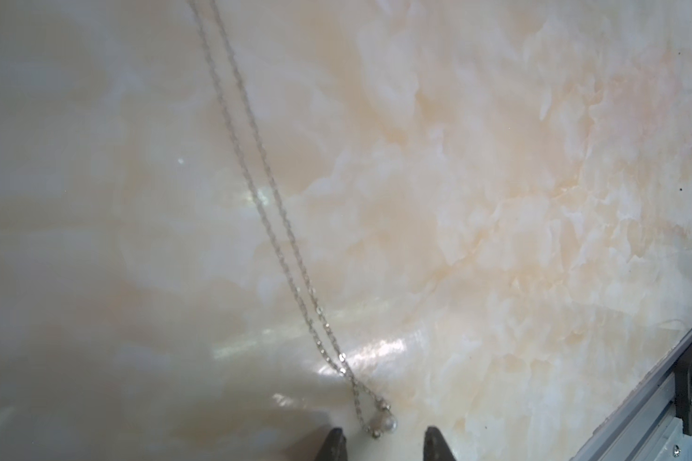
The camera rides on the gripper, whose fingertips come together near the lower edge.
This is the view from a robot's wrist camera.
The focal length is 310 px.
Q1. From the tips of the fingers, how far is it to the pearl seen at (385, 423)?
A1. 1.3 cm

